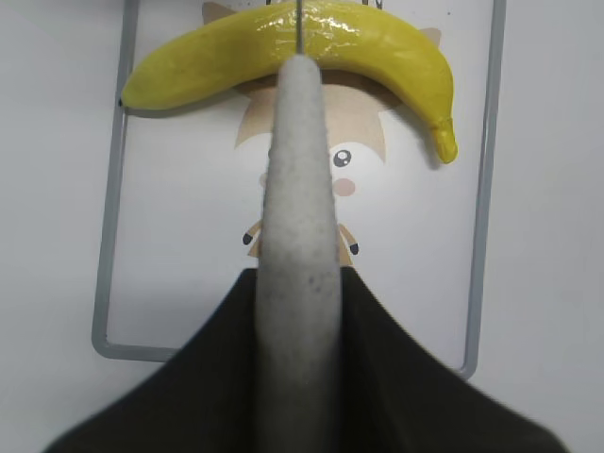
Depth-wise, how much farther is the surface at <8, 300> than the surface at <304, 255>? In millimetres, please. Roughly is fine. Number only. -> 176
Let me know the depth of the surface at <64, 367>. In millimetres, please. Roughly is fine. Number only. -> 271
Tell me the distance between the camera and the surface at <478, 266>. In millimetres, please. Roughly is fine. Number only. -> 276
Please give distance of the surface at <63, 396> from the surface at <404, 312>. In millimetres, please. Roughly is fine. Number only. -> 204
